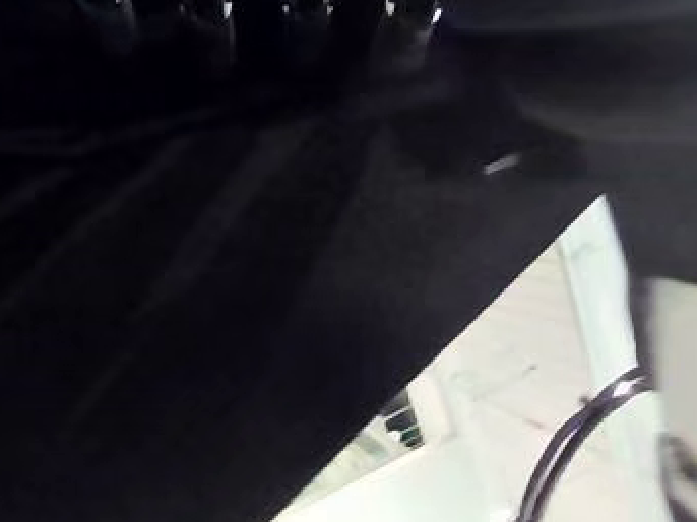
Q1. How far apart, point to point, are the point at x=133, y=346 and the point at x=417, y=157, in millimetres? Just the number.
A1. 55

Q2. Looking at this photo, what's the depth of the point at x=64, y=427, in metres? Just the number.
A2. 0.089

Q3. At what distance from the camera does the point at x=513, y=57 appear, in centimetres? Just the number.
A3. 6.0

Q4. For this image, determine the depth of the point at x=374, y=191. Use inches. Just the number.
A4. 4.0

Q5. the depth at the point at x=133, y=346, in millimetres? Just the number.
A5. 92

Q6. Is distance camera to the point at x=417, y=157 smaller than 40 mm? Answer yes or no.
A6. no

